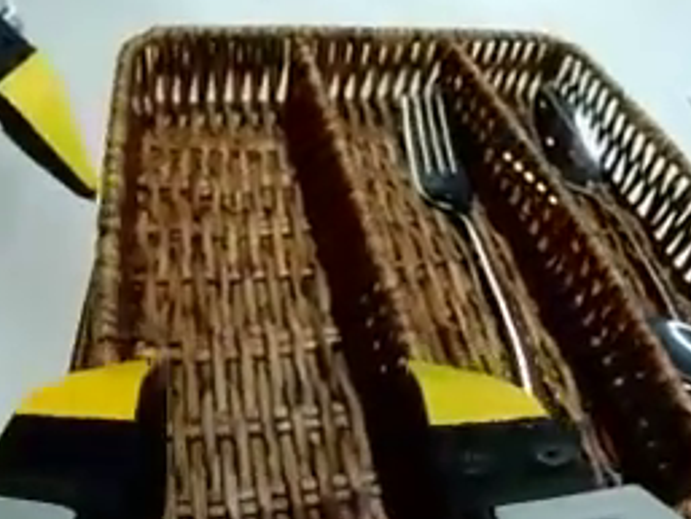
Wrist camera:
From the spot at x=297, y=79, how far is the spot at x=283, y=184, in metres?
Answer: approx. 0.049 metres
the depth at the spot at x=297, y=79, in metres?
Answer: approx. 0.249 metres
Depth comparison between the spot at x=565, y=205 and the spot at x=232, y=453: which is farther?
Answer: the spot at x=565, y=205
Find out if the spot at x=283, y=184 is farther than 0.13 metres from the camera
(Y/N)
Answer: Y
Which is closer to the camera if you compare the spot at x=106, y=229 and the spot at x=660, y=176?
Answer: the spot at x=106, y=229
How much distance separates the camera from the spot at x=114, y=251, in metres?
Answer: approx. 0.157 metres
